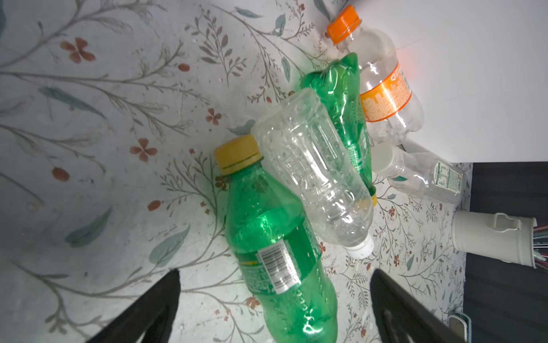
[request] What horizontal-and-vertical displacement aligns the gripper with the plastic bottles at pixel 314,178?
(a) right: 3 cm, up: 2 cm (b) left: 3 cm, up: 2 cm
[reply] a
[request] The plastic bottles at pixel 314,178 — how far ahead of the fingertips along the approach axis?
(a) 3 cm (b) 7 cm (c) 4 cm (d) 2 cm
[reply] b
